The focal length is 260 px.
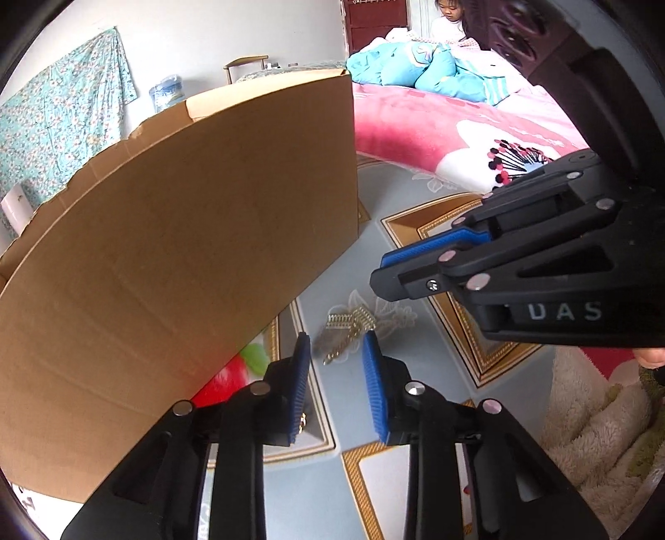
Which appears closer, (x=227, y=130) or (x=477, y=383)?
(x=227, y=130)

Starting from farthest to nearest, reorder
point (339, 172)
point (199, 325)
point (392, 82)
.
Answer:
point (392, 82) > point (339, 172) > point (199, 325)

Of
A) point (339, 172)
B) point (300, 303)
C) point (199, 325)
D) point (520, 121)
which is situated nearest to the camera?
point (199, 325)

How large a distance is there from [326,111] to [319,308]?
10.4cm

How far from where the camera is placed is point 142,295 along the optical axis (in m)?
0.069

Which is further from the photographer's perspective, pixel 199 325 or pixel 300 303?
pixel 300 303

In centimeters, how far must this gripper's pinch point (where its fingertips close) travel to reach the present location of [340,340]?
0.5

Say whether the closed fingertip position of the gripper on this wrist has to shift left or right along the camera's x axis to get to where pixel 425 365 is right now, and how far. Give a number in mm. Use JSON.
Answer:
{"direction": "right", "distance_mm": 47}

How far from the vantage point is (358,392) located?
0.372 feet

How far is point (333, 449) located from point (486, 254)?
100 millimetres

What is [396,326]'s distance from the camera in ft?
0.439

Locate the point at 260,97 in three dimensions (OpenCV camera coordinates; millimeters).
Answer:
(-24, -61, 67)

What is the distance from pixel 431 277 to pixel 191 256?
0.288 feet

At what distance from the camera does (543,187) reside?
74mm

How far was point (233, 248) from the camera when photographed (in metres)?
0.095

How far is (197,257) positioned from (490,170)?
0.914 feet

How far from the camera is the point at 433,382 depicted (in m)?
0.111

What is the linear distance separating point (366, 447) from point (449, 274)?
8.2cm

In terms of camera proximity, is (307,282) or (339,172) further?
(307,282)

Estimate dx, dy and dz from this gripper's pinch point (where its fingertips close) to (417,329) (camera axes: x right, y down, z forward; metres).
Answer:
(0.046, -0.008, 0.001)

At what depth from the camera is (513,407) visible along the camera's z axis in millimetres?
94

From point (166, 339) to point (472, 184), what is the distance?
29.1 cm

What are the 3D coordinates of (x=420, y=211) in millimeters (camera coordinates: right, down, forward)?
(67, -52, 183)

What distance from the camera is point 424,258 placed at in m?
0.097

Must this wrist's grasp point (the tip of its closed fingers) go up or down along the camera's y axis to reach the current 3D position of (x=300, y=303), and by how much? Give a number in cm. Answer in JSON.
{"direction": "up", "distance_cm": 2.1}

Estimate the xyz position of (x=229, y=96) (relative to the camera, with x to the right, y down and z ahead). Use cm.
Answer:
(-8.2, -14.4, 15.0)

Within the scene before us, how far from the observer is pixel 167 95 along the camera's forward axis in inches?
42.16
